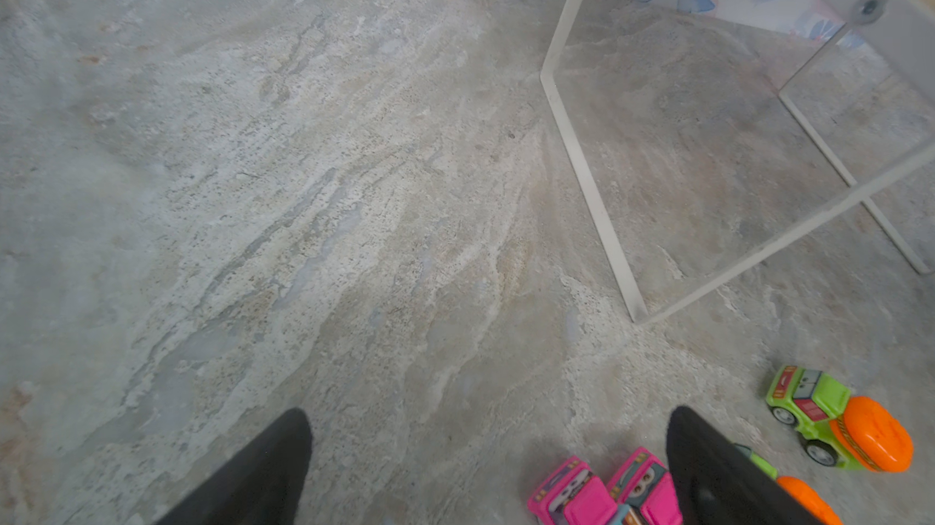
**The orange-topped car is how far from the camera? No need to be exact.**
Roughly 0.18 meters from the viewpoint.

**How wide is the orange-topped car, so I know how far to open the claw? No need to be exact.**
0.04 meters, roughly.

